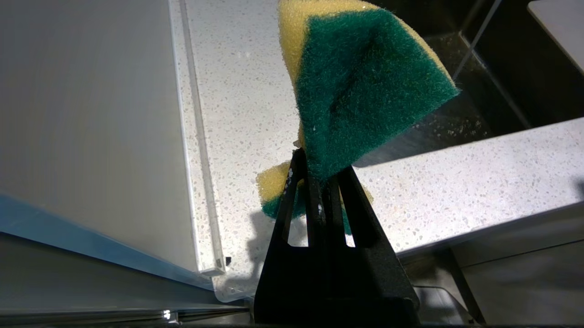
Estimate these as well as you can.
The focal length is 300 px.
- What's the z-distance of the surface at (x=229, y=179) from the camera? Measure in centimetres.
= 32.9
- The surface at (x=267, y=146) is how far from the camera? Measure in centimetres.
= 35.1
- From this vantage point, how far off is the surface at (x=570, y=113)? Measure in centimetres.
= 38.4
- I need to know which is nearer the camera, the surface at (x=456, y=164) or the surface at (x=200, y=30).
= surface at (x=456, y=164)
- For this image, determine the depth of the surface at (x=279, y=91). Measure in centimetres.
= 39.0
- So how far away from us is the surface at (x=195, y=195) in this picture? Measure in centimetres.
= 30.6
- Checking: how far is the surface at (x=267, y=146) from the surface at (x=200, y=30)? Measure in centimetres.
= 21.4
